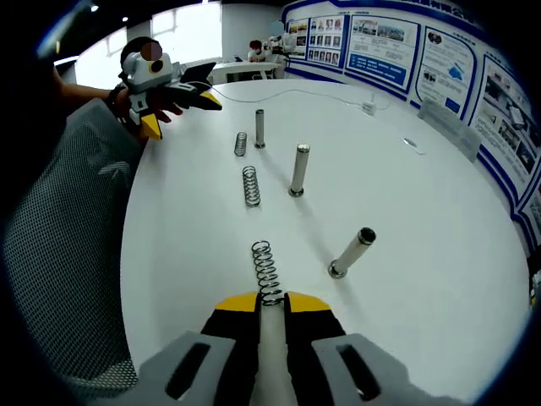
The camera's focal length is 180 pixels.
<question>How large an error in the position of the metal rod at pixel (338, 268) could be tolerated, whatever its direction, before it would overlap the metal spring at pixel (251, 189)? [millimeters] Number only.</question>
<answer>91</answer>
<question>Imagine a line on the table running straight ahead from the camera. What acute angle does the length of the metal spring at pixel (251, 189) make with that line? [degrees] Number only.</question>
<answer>12</answer>
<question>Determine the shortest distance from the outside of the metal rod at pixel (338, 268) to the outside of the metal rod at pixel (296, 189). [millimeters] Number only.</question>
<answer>80</answer>
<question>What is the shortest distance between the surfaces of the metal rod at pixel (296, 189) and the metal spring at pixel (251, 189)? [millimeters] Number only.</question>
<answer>33</answer>
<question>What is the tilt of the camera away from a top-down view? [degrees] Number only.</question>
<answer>42</answer>
